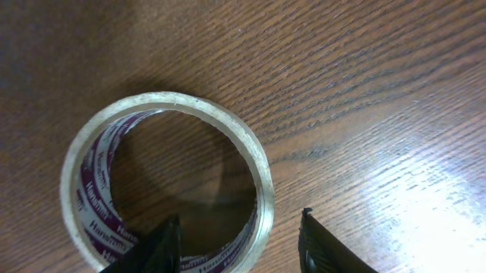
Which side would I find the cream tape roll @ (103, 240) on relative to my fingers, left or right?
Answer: left
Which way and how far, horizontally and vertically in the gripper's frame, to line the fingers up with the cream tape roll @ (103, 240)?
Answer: left: 6.4 cm, down: 2.1 cm
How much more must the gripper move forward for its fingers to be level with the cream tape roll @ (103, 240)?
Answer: about 1.2 cm
